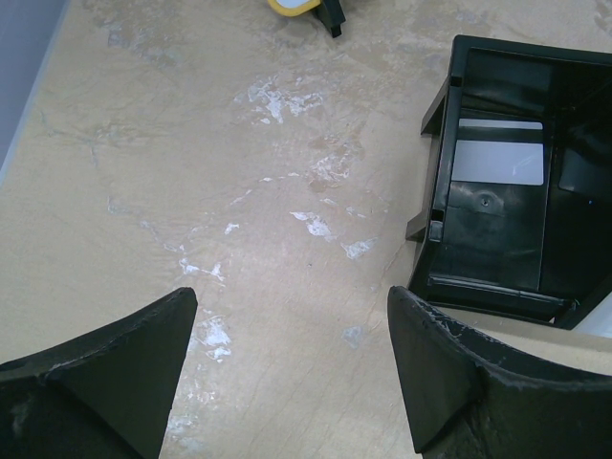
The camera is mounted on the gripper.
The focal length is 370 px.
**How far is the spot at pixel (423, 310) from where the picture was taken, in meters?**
0.112

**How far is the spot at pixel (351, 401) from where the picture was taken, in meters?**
0.291

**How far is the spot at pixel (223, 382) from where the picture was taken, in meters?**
0.298

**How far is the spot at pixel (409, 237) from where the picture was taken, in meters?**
0.296

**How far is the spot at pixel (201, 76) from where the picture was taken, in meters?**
0.336

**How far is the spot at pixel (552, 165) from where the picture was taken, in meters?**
0.302

